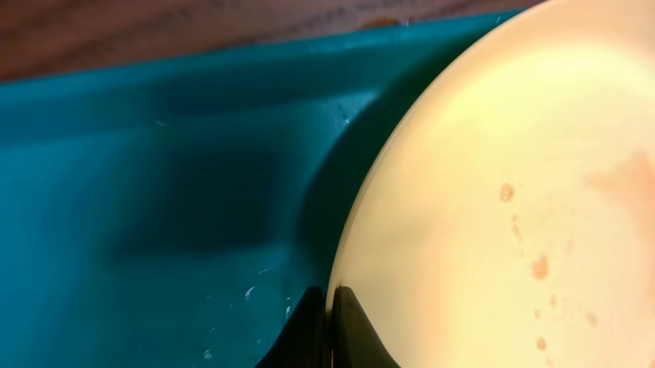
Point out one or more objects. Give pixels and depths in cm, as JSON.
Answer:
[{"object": "tray", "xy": [154, 184], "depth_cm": 11.1}, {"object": "plate", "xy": [491, 184], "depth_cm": 11.2}]

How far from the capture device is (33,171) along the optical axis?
0.348ft

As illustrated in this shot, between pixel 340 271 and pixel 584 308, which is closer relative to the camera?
pixel 340 271

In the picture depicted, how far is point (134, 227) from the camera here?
113 millimetres

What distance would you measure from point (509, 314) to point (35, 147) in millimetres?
171

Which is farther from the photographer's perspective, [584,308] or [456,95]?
[584,308]

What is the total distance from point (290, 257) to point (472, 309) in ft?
0.221

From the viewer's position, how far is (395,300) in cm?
10.9

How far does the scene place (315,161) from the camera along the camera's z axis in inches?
4.58

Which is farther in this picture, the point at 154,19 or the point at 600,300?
the point at 600,300

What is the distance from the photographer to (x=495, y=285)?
0.385ft

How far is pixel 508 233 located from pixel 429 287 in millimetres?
34

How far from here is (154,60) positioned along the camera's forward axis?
0.347ft

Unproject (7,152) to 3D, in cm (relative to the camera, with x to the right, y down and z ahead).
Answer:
(-10.2, -1.0, 10.4)

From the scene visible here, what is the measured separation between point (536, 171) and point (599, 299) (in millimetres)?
60

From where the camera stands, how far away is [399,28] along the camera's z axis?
10.4cm

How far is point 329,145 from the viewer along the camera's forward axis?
0.381 ft

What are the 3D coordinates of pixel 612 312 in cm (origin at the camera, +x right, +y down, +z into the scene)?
(11.2, 5.0, 13.0)
